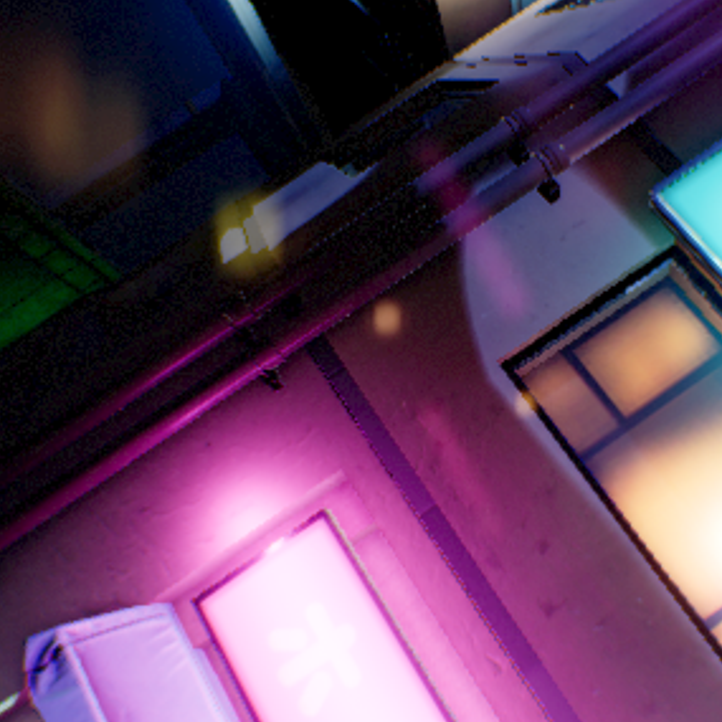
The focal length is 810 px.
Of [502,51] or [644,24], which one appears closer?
[644,24]

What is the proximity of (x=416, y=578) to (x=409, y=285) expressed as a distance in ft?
7.18

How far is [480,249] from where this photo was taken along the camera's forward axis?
6167mm

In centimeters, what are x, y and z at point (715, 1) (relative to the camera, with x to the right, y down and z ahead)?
(275, -278, 596)

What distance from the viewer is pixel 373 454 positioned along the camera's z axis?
586cm

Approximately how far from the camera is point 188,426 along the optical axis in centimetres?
632

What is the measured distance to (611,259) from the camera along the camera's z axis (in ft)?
19.2

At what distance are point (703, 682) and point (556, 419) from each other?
218 centimetres

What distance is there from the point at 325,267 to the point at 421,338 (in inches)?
34.9

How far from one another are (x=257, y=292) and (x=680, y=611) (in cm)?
368

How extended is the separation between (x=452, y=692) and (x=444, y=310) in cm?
277

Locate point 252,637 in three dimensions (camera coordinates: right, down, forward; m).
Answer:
(-0.72, 1.92, 5.76)

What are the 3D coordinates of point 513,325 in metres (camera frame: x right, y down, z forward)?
(1.15, -0.26, 5.90)

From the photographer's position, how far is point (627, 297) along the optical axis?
6.32 metres

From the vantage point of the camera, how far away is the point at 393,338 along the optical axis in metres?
6.12

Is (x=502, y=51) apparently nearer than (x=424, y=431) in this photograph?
No

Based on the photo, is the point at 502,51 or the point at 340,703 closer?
the point at 340,703

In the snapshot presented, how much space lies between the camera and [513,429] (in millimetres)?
5654

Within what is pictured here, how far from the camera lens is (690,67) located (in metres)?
5.80

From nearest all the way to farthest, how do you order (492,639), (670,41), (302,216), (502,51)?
1. (492,639)
2. (670,41)
3. (302,216)
4. (502,51)

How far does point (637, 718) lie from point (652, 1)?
18.1 feet

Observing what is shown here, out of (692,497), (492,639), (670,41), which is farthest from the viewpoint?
(670,41)

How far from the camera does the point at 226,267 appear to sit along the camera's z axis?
721 cm
